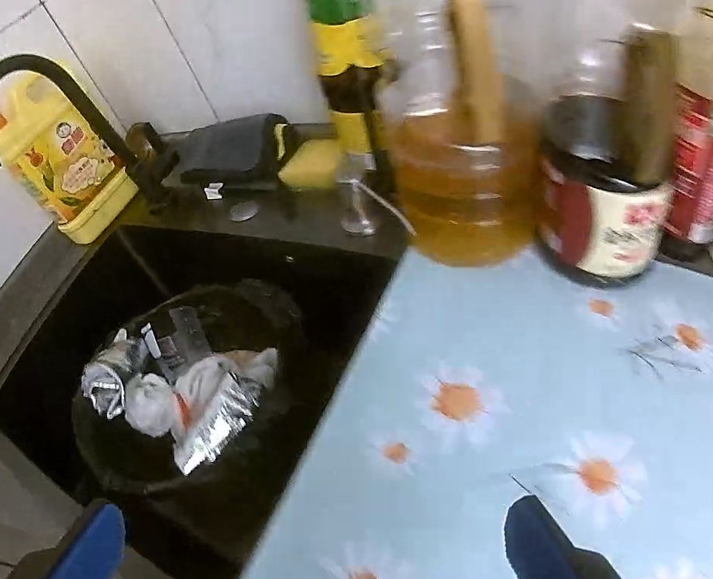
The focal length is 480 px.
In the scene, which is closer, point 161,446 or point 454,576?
point 454,576

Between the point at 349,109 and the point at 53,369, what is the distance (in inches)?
18.16

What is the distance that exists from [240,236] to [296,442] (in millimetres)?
215

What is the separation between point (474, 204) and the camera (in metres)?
0.328

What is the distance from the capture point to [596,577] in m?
0.070

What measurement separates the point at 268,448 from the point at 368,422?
12.2 cm

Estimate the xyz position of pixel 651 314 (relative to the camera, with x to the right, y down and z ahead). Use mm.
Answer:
(224, 8, 309)

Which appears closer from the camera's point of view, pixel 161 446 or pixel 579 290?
pixel 579 290

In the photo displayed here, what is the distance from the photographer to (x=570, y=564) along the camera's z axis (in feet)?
0.244

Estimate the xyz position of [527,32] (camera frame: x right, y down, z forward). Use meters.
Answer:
(0.110, -0.167, 0.257)

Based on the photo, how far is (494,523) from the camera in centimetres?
24.5

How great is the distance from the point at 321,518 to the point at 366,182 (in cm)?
26.3

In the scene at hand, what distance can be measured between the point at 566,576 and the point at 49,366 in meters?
0.598

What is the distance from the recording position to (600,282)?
337mm

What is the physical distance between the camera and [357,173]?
39.1 cm

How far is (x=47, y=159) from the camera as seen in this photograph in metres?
0.474

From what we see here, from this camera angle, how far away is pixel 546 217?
337 mm

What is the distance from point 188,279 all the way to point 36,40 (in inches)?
16.45

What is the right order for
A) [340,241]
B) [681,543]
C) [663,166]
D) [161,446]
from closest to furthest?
[681,543], [663,166], [340,241], [161,446]

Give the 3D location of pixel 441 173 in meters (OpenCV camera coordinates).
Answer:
(0.058, -0.080, 0.315)

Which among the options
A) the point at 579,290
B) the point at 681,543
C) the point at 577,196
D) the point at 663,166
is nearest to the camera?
the point at 681,543

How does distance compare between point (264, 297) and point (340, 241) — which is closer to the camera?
point (340, 241)

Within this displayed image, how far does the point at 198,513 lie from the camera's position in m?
0.460
